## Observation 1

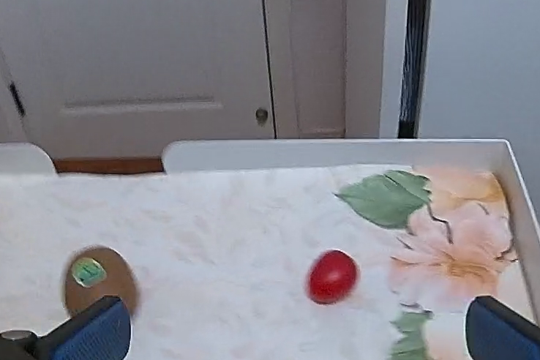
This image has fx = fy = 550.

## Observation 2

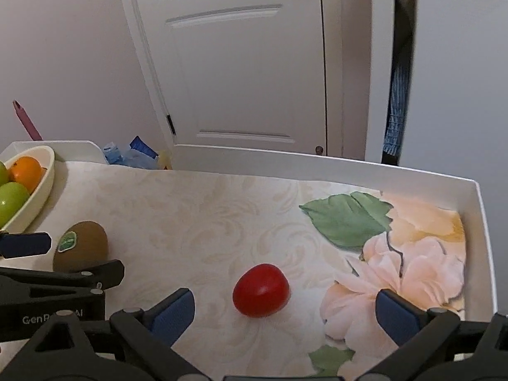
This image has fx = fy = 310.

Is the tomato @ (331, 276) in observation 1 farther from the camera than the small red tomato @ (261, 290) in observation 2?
Yes.
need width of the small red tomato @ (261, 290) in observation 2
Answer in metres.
Approx. 0.036m.
